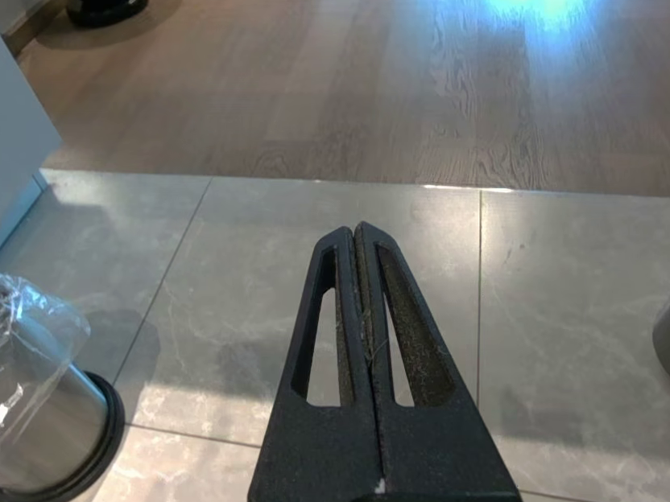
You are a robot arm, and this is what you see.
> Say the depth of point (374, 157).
approx. 46.6 in
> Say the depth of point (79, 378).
approx. 29.3 in
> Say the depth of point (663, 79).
approx. 49.9 in
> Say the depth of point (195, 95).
approx. 55.9 in
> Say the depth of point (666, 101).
approx. 47.8 in
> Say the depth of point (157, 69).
approx. 60.4 in
